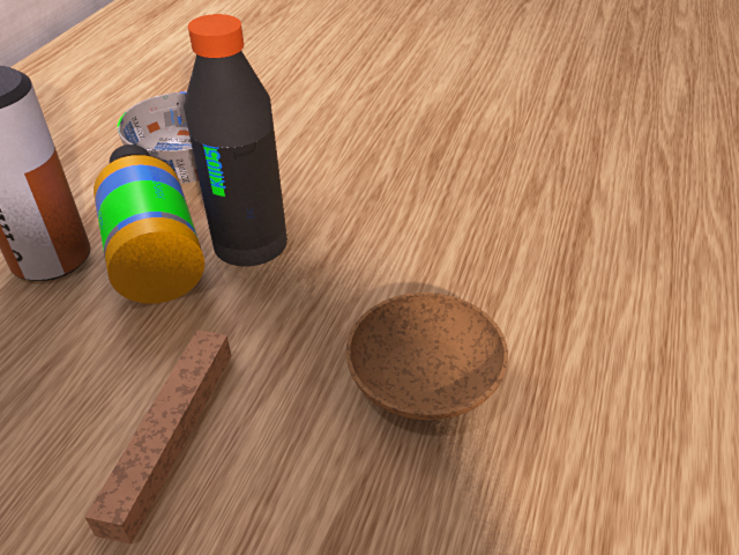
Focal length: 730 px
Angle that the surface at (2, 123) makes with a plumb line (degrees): 0
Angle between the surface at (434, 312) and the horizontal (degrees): 47
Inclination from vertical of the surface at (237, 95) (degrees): 23
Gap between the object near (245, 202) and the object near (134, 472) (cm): 7.9
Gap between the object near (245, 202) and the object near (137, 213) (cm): 1.0
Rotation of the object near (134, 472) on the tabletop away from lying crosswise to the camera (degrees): 75
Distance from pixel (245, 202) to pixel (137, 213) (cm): 6.6
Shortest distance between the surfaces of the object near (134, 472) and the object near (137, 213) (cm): 5.1
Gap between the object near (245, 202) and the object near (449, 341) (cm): 10.1
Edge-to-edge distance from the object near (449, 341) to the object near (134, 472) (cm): 7.3
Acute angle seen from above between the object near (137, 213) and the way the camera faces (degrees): 20
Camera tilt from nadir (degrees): 47
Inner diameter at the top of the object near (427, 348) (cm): 9.0
